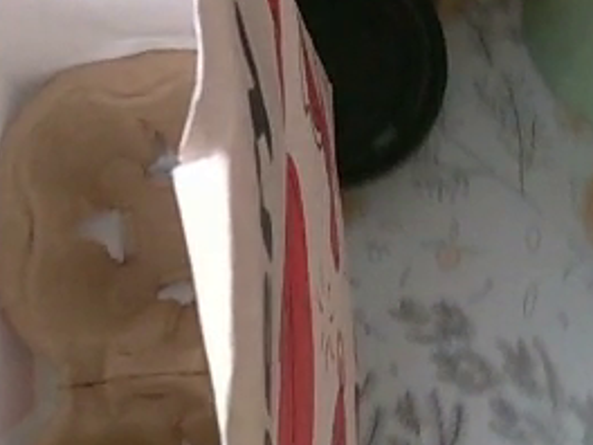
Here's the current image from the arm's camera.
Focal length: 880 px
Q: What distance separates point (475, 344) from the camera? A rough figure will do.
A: About 34 centimetres.
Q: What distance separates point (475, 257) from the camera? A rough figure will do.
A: About 35 centimetres.
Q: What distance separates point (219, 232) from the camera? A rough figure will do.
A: About 6 centimetres.
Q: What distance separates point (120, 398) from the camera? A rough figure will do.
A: About 29 centimetres.
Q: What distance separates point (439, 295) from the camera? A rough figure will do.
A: About 34 centimetres.
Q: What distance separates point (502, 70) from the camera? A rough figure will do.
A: About 36 centimetres.
